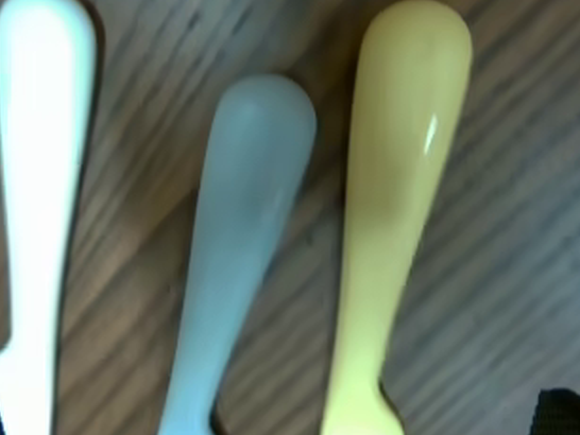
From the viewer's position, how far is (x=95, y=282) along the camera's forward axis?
0.16 m

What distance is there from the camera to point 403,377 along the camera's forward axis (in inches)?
6.31

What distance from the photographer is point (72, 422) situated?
0.18 metres

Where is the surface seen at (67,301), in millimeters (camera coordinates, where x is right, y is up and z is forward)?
(-59, -22, 160)

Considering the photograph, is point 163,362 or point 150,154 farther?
point 163,362

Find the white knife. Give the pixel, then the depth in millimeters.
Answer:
(44,146), 140 millimeters

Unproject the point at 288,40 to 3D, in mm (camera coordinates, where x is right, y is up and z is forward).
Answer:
(-1, 38, 130)

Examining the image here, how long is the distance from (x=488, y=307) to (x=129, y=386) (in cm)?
9.8

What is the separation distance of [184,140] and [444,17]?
0.203ft

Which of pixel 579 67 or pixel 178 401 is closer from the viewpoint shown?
pixel 579 67

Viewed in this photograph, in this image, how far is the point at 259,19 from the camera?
128mm

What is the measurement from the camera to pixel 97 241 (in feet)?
0.50

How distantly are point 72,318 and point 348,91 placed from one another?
9.4cm

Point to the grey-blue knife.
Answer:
(246,243)

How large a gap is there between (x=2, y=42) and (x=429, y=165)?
9.7cm

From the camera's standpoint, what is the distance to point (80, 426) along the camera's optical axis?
17.7cm

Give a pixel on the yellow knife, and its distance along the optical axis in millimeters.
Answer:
[403,203], 135 millimeters

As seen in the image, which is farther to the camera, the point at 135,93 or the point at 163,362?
the point at 163,362

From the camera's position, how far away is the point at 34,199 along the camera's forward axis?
5.71 inches

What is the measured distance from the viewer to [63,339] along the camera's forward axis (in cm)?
16.5
